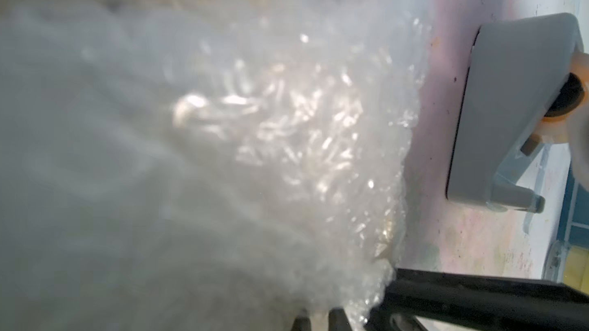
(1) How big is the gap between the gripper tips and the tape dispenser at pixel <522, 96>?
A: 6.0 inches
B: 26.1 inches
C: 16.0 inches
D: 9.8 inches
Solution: A
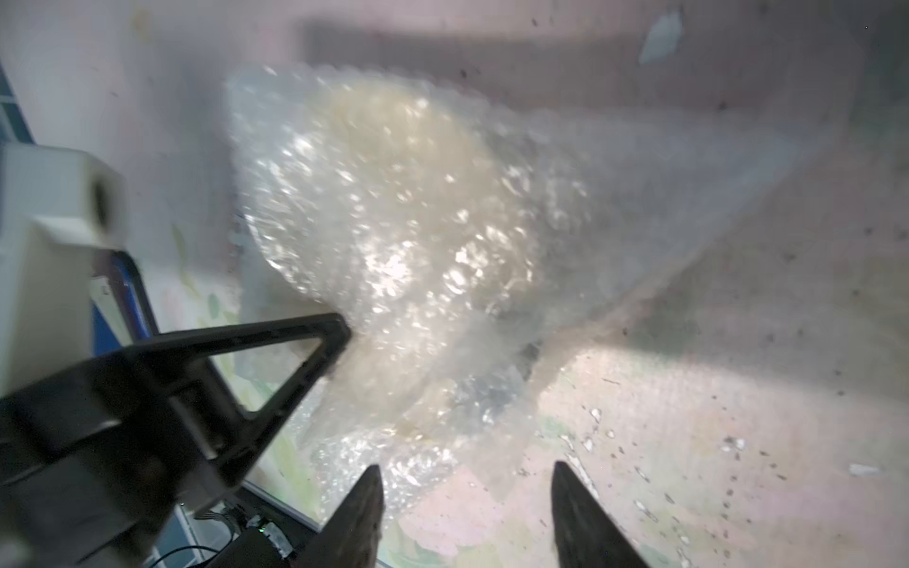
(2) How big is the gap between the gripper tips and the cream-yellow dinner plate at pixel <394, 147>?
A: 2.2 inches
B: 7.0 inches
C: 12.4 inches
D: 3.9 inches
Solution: D
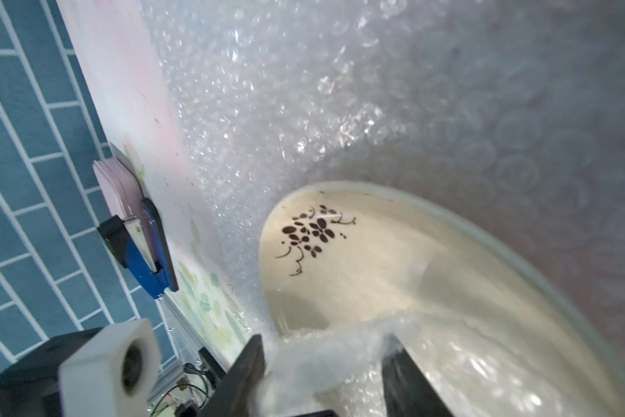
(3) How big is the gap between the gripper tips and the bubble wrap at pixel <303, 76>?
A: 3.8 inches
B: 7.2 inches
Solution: A
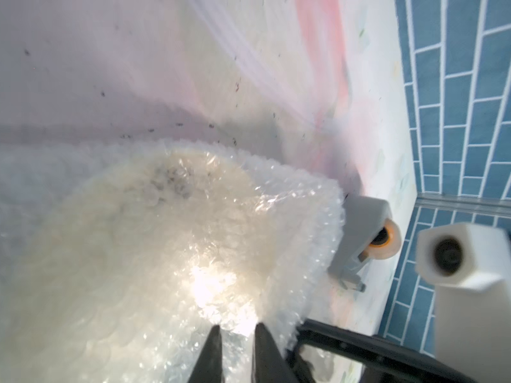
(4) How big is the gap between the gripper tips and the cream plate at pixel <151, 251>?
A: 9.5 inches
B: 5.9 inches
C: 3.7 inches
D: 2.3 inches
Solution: D
